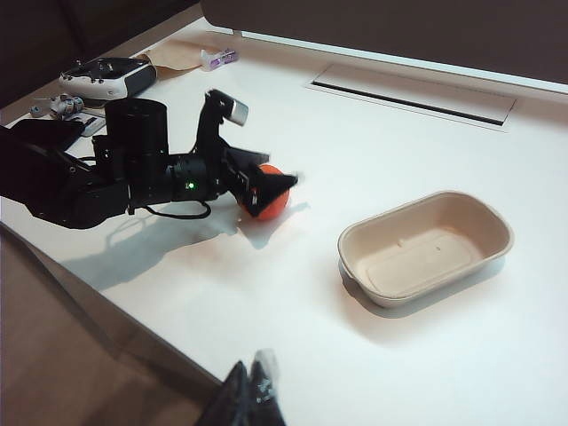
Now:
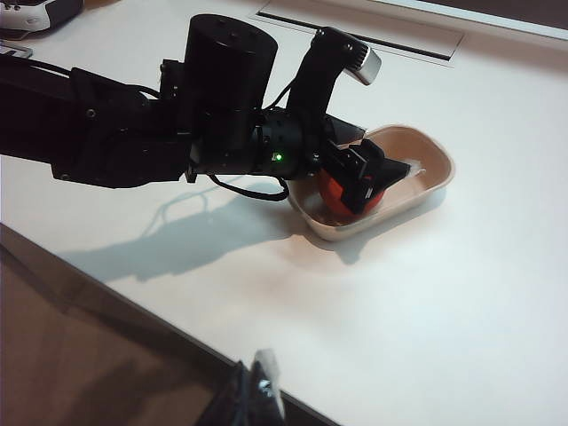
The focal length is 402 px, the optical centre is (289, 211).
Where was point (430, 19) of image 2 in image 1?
[481, 84]
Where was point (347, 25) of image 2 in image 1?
[397, 92]
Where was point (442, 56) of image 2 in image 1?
[494, 121]
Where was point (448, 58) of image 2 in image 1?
[501, 122]
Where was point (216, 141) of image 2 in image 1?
moved
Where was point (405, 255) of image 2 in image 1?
[463, 325]
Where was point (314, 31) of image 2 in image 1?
[365, 98]
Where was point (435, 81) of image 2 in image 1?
[488, 145]
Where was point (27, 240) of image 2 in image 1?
[99, 293]
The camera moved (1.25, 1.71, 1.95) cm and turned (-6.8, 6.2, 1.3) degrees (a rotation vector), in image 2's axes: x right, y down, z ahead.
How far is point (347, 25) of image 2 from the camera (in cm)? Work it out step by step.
In image 1: (397, 92)
Lens distortion: small
With the camera's turn undone = (397, 92) rotated by (6.8, -6.2, -1.3) degrees = (352, 39)
Parallax in y = 39 - 25 = 14 px
Pixels from centre = 39 - 211 = -172 px
Depth = (focal length · move down - pixels from centre · move ahead) / parallax = (402 · 1.71 - (-172) · 1.95) / 14 = (687.42 - (-335.4)) / 14 = 1022.82 / 14 = 73.1 cm
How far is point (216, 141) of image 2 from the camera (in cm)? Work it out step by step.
In image 1: it moved, so can't triangulate
Depth by eye ≈ 30.0 cm
